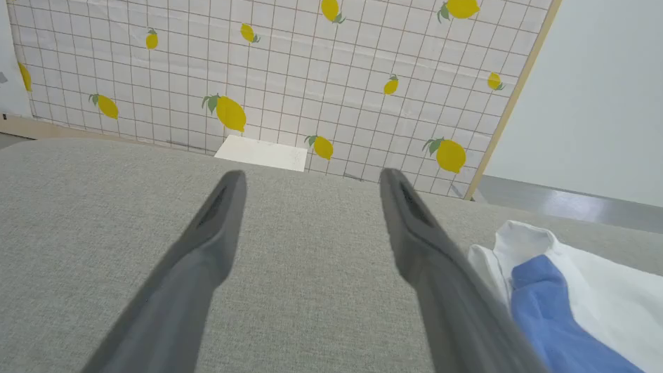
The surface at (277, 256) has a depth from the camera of 28 cm.
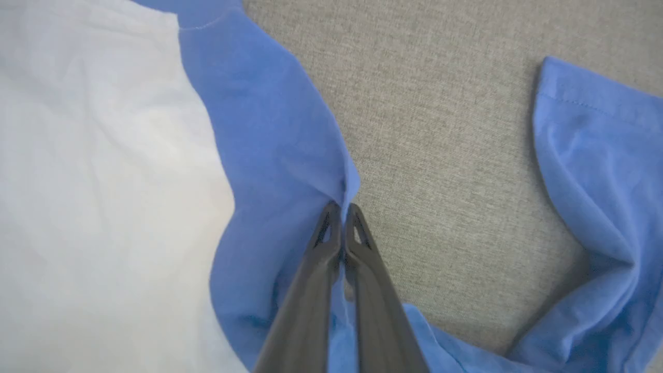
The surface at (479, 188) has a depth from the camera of 12 cm.
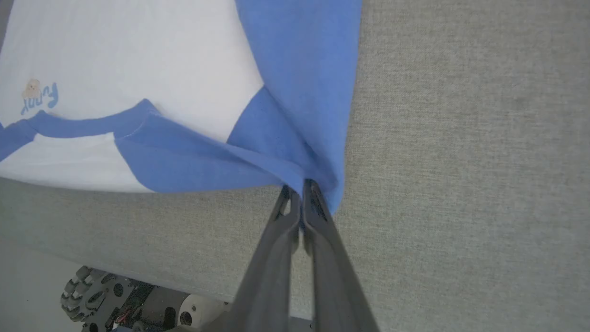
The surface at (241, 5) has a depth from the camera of 15 cm.
